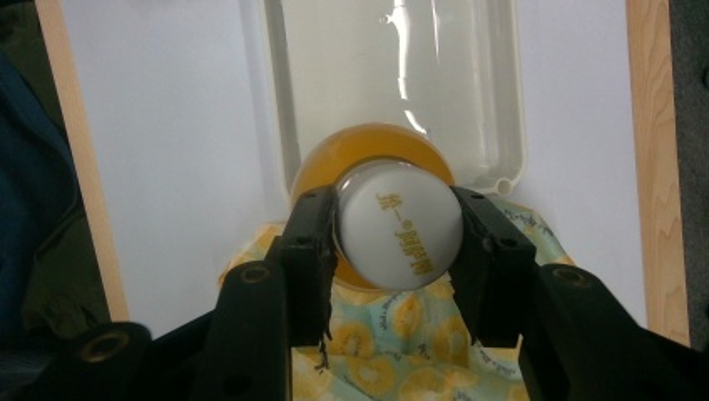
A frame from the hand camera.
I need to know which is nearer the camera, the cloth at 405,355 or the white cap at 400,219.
The white cap

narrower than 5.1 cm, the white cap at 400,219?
Yes

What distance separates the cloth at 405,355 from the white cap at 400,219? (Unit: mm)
Approx. 262 mm

